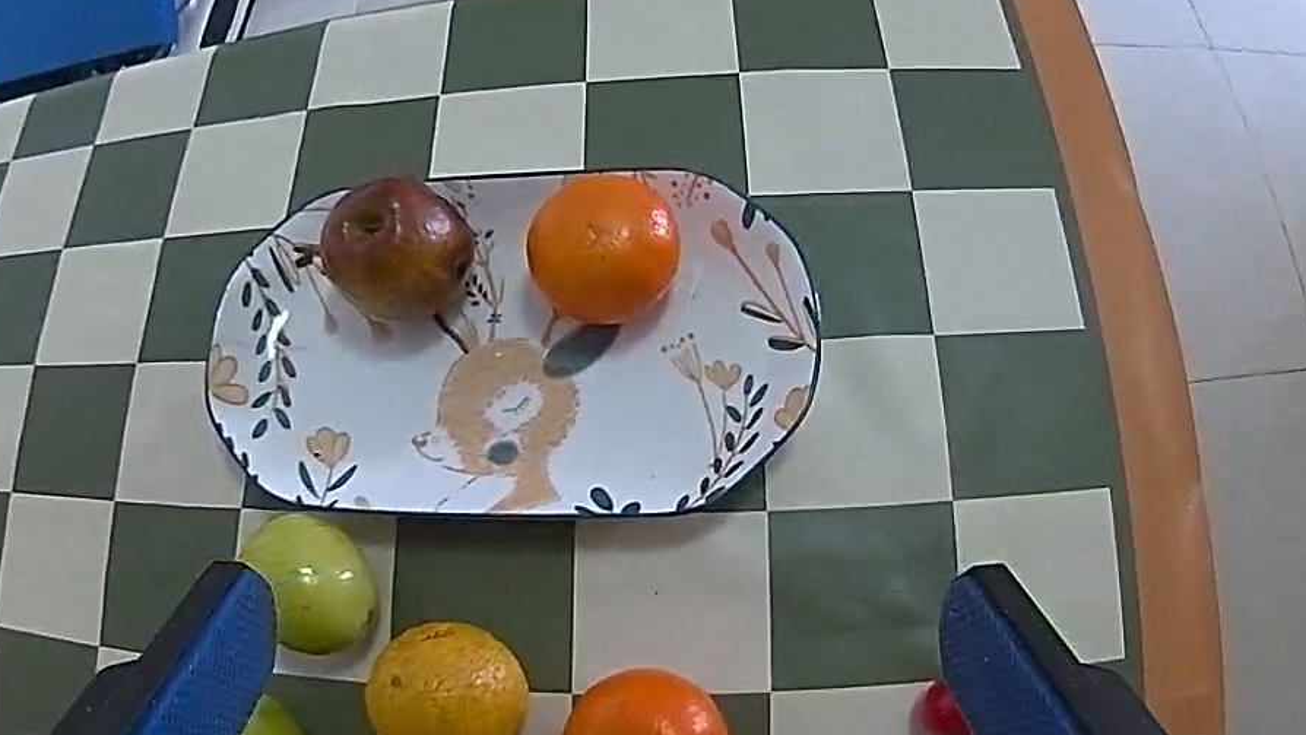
Q: Which would be the incorrect pick if the instruction was 'take the one on the right in this view', the orange at (606, 246) or the brownish apple?
A: the brownish apple
Q: If this image were projected onto a thin screen and watched from in front of the screen, would the brownish apple appear to the right or left of the orange at (606, 246)?
A: left
